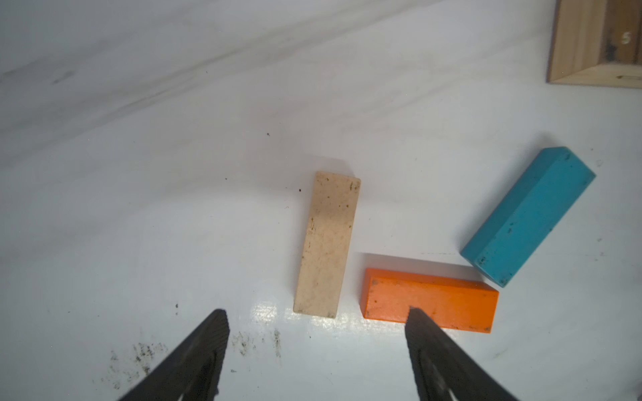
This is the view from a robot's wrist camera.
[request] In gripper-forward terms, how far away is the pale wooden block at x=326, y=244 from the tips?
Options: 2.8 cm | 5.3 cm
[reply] 5.3 cm
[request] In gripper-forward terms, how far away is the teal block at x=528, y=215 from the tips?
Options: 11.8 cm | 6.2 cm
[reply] 6.2 cm
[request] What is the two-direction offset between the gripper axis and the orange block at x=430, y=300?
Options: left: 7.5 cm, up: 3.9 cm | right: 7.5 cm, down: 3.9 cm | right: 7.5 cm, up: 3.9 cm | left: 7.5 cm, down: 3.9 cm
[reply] right: 7.5 cm, down: 3.9 cm
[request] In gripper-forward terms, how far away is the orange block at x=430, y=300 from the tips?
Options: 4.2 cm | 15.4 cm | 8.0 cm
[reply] 4.2 cm
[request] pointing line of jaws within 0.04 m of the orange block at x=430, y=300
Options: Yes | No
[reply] No
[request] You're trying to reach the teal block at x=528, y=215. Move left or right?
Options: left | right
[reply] right
